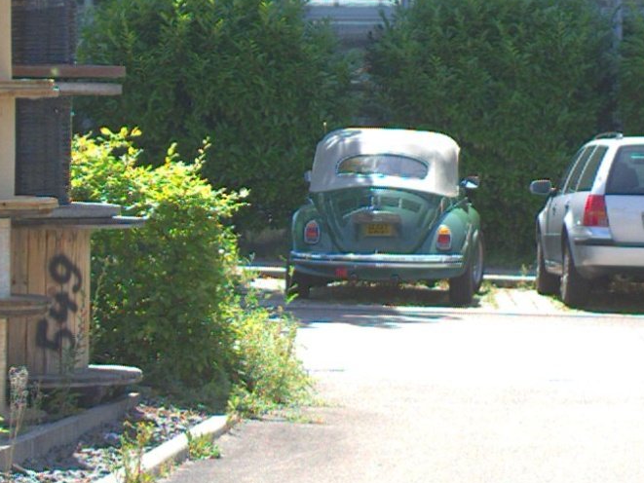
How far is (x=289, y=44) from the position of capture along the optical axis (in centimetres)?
3384

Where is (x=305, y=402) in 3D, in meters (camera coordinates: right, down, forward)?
(-0.09, 0.88, 18.23)

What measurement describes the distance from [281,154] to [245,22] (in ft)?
4.55

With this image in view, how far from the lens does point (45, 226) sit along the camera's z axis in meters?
16.0

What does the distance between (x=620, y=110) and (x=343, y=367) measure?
13.8 meters

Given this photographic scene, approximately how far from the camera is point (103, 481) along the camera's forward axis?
14111 mm

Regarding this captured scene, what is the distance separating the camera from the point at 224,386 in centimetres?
1807

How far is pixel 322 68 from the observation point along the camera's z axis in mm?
33800

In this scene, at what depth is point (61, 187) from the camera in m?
16.7

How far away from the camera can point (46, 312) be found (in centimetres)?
1563

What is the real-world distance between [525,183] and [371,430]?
17.6 m

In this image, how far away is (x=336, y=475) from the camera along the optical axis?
49.4ft

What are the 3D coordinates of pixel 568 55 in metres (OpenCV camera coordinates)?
(2.54, -1.90, 34.45)

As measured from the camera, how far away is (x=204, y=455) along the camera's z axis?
15.3 metres

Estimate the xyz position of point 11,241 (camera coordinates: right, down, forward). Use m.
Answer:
(-1.46, 0.00, 15.67)
